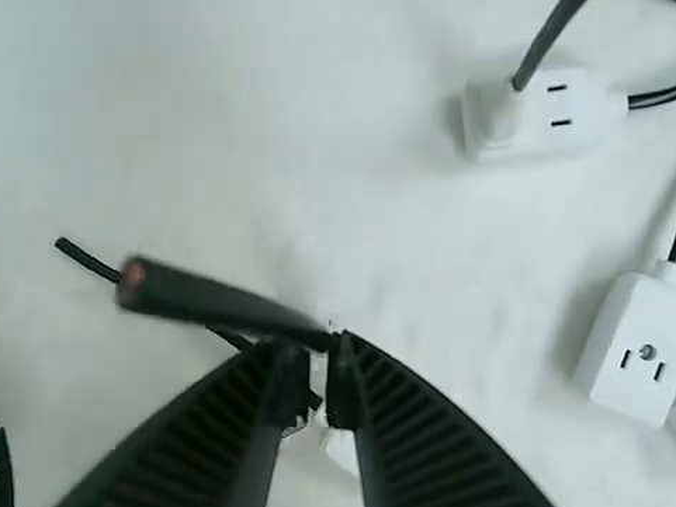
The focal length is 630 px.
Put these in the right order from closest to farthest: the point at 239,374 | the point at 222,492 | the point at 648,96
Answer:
the point at 222,492, the point at 239,374, the point at 648,96

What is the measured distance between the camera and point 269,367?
121 mm

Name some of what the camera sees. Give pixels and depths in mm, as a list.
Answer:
- clamped plug (335, 448): 245 mm

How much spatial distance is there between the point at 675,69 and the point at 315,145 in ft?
0.45

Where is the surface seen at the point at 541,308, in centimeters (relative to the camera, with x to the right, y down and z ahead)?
(7.8, 2.1, 24.0)

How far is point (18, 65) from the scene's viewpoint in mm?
266

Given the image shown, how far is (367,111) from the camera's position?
247 millimetres

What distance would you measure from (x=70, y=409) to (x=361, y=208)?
14.5 cm

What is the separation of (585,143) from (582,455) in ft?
0.38

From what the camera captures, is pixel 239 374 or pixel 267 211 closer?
pixel 239 374

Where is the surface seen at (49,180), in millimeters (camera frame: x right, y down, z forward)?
(-118, -30, 264)

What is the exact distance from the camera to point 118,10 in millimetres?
260

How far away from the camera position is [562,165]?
238 millimetres

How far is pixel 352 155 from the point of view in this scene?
9.77 inches

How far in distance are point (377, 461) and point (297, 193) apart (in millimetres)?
164

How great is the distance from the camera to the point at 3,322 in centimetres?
26.7

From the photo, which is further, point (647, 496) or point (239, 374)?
point (647, 496)

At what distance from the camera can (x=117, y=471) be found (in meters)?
0.09
